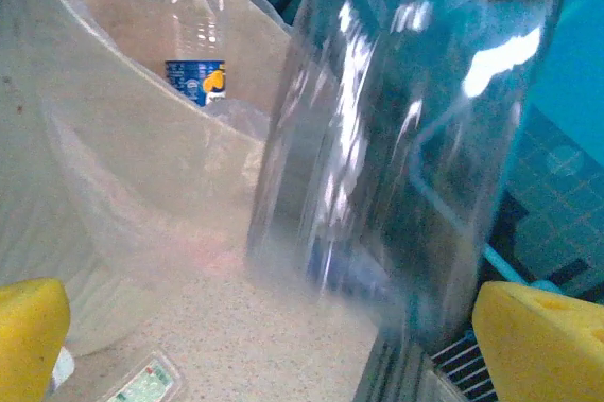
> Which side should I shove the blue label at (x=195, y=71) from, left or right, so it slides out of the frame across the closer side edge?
right
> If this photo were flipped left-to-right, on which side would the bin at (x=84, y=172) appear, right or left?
right
